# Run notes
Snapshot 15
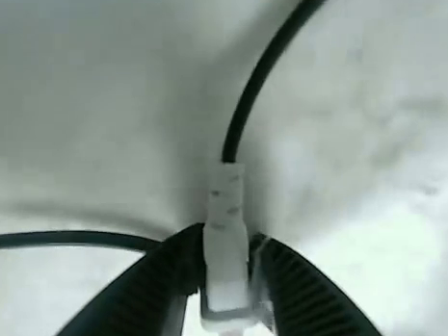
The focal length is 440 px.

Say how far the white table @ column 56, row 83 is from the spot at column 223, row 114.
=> ~0.042 metres
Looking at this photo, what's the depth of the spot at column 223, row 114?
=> 0.114 metres, roughly.
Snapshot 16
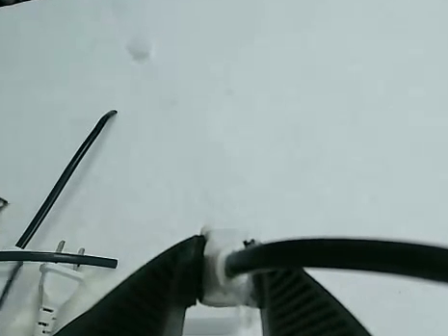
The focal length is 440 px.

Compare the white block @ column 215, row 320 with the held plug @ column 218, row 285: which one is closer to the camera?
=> The held plug is closest.
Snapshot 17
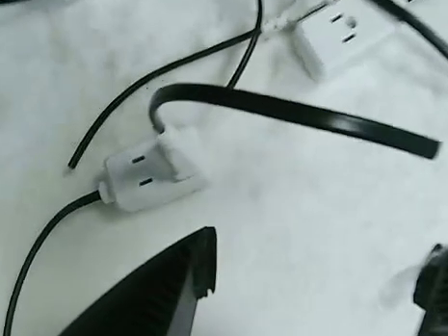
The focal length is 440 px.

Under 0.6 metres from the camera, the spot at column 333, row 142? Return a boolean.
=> True
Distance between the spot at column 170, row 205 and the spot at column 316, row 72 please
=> That's roughly 0.101 metres.
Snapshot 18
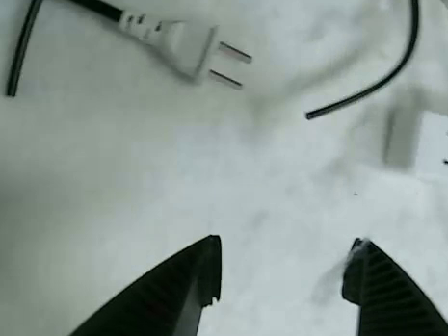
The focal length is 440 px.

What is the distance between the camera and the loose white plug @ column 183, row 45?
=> Estimated at 0.182 metres.
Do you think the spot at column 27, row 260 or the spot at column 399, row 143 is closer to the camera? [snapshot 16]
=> That's the spot at column 27, row 260.
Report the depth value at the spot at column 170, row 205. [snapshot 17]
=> About 0.225 metres from the camera.
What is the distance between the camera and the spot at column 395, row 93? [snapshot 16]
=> Depth: 0.327 metres.
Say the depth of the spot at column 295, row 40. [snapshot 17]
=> It's about 0.229 metres away.
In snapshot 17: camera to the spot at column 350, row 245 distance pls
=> The spot at column 350, row 245 sits about 0.211 metres away.
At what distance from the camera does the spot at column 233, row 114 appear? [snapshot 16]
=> The camera is 0.318 metres from the spot at column 233, row 114.
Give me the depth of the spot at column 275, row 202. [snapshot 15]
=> Approximately 0.124 metres.
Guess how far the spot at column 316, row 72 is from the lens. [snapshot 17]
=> Its depth is about 0.222 metres.
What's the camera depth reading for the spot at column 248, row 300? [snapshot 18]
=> Maybe 0.191 metres.
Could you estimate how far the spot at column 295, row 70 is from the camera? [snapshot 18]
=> Estimated at 0.195 metres.
